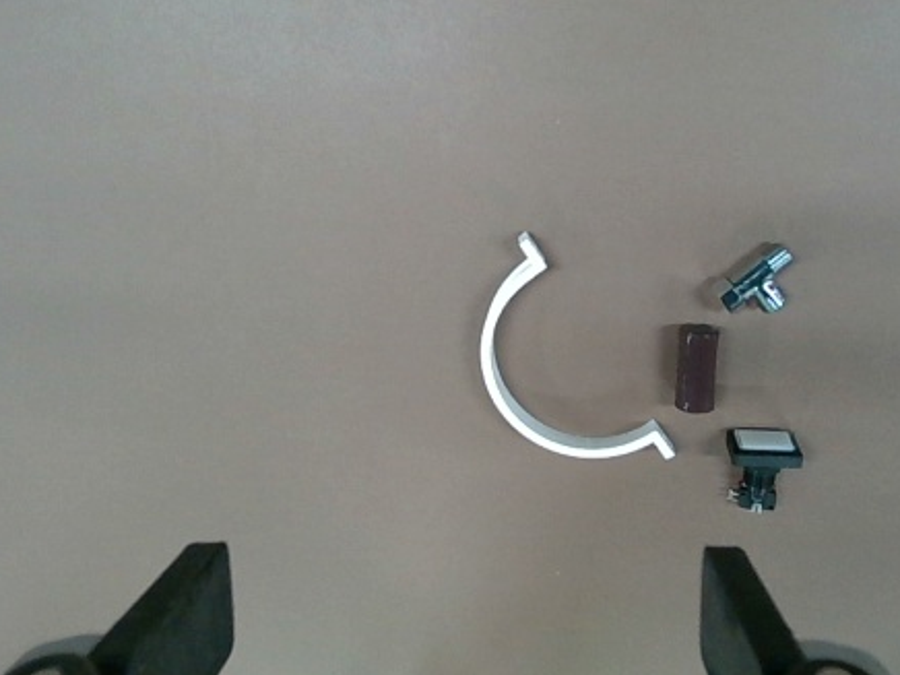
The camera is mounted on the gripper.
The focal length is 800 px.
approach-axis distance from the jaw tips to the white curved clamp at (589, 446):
433 millimeters
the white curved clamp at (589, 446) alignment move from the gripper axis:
64 millimeters right, 95 millimeters down
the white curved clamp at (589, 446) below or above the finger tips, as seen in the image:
above
